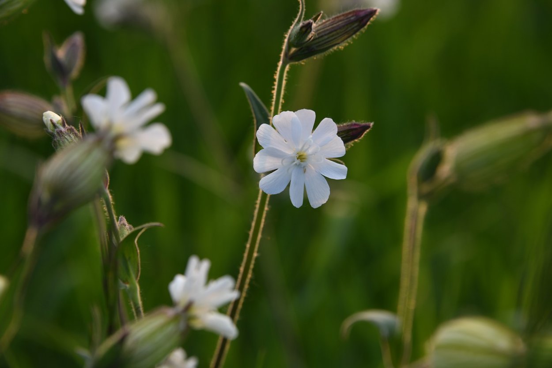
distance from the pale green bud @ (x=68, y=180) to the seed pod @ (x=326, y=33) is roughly 7.8 cm
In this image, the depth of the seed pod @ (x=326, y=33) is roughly 23.1 cm.
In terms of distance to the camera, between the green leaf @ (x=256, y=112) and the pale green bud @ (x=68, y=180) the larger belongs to the green leaf.
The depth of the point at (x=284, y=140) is 22.1 cm.
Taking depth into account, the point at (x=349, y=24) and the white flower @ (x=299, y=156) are 3.7 cm apart.
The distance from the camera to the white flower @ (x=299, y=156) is 22.6 cm.
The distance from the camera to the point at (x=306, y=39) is 22.5 cm.
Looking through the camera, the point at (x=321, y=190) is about 22.0 cm away.
